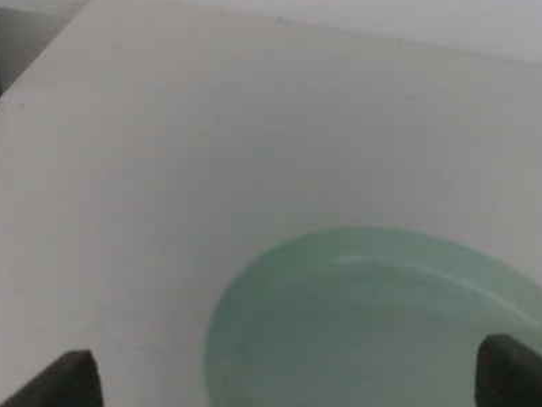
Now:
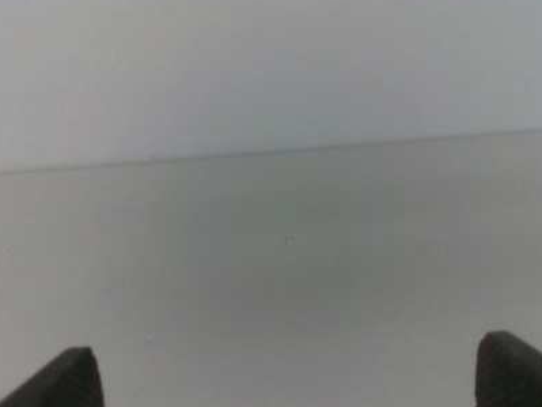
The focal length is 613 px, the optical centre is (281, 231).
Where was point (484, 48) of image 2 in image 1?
out of view
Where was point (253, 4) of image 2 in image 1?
out of view
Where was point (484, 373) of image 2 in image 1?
on the gripper
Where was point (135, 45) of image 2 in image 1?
out of view
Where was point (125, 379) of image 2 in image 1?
[226, 145]
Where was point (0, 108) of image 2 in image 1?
out of view
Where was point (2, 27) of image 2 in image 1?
out of view
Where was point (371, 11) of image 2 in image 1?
out of view
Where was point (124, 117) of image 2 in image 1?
out of view
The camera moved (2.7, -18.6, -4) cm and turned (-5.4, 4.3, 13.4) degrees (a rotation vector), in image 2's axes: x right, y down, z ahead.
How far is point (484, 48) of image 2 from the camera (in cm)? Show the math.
Same point in image 1: out of view, so can't triangulate
Depth ≈ 58.2 cm
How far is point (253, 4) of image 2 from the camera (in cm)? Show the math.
Same point in image 1: out of view, so can't triangulate
Depth ≈ 53.5 cm
